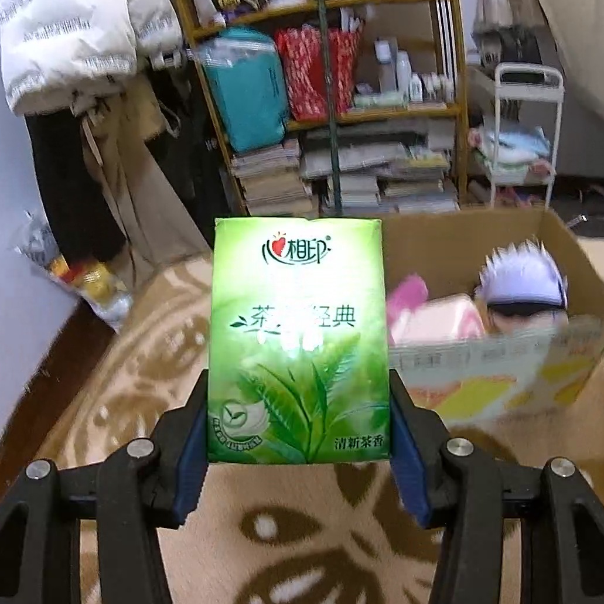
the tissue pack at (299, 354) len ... 7.0 cm
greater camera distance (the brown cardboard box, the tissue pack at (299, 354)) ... the brown cardboard box
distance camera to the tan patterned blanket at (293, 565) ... 20.1 cm
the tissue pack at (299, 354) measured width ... 5.0 cm
